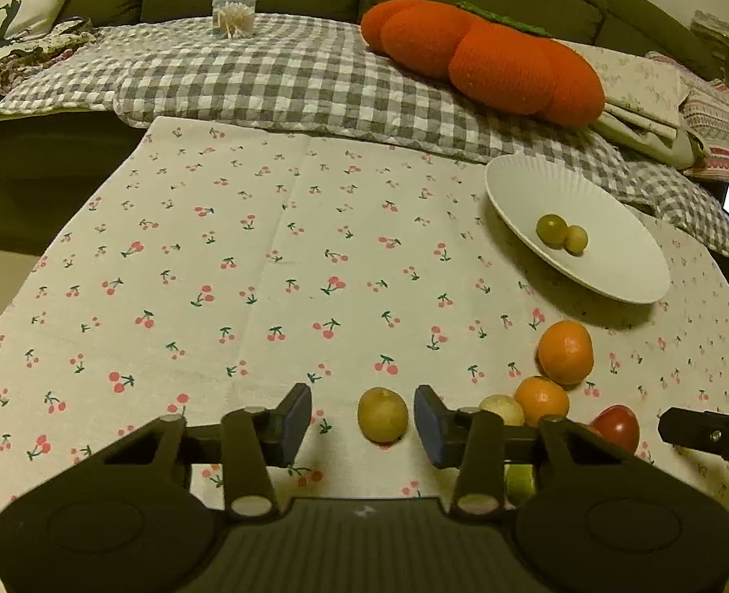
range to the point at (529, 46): 36.8 cm.
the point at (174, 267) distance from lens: 24.4 cm.
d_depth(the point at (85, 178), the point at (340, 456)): 23.7 cm.
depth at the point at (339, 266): 27.2 cm.
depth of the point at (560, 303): 28.7 cm.
